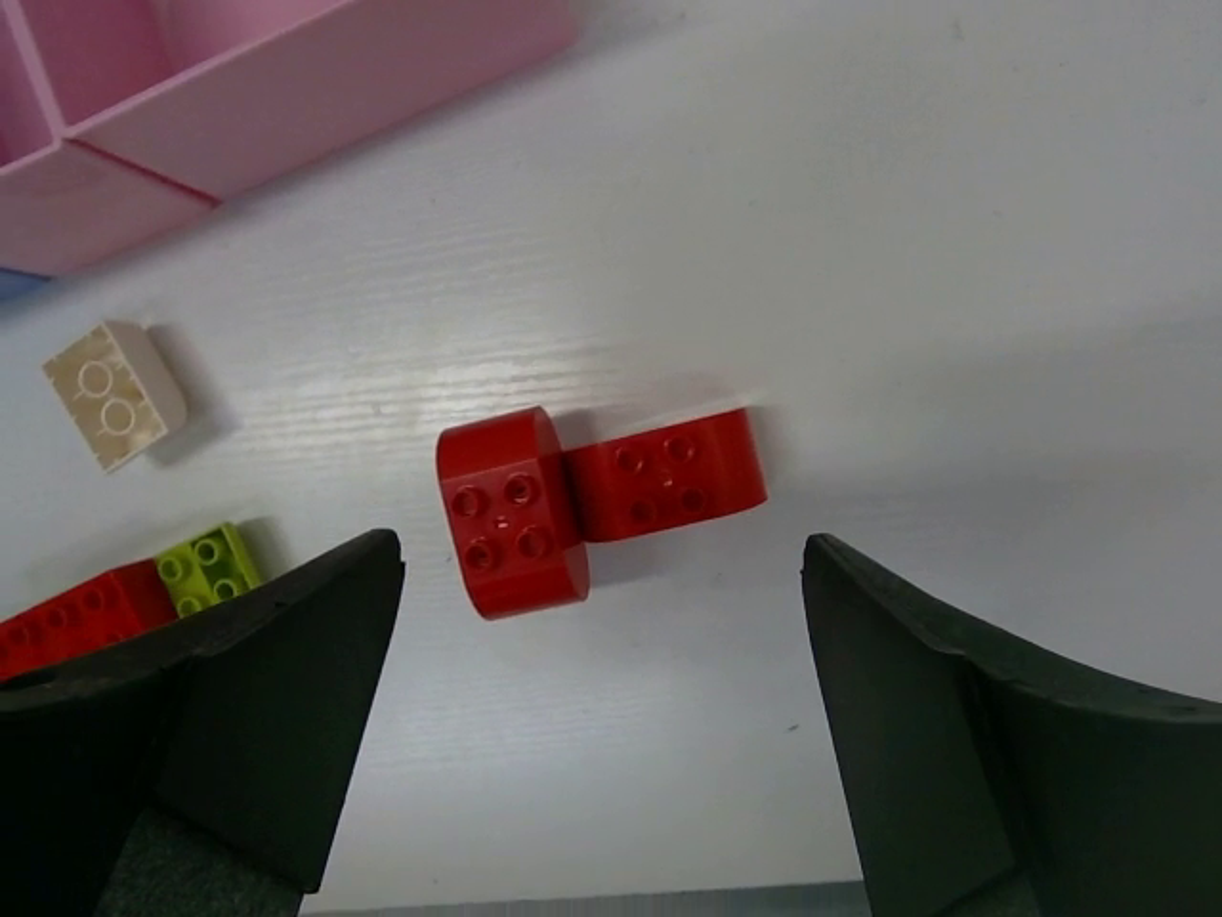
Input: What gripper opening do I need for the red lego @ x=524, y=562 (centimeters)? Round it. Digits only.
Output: 4
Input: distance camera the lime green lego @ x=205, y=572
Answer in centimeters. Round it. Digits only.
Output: 27
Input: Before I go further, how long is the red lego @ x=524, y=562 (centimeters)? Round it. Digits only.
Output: 6
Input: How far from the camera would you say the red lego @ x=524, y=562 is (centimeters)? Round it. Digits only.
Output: 22
